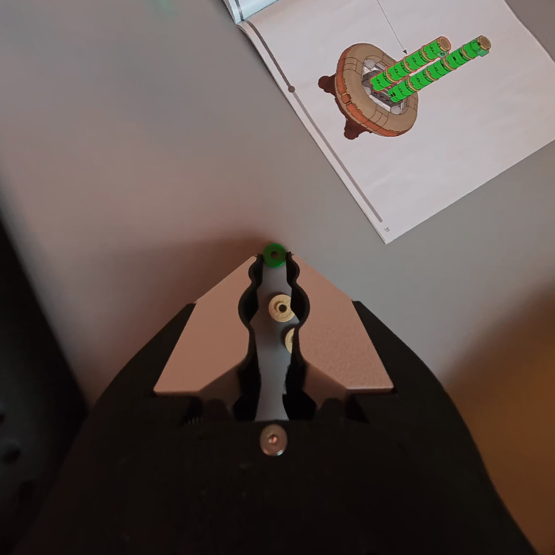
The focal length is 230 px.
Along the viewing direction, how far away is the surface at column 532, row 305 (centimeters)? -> 15.2 centimeters.
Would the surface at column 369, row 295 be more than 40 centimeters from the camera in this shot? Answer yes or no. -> No.
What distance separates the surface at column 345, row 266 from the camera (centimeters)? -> 15.6 centimeters.
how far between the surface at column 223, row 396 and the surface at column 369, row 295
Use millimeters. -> 117 millimeters.
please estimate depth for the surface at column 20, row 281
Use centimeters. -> 15.0 centimeters.
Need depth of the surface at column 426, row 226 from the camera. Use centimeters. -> 15.7 centimeters.
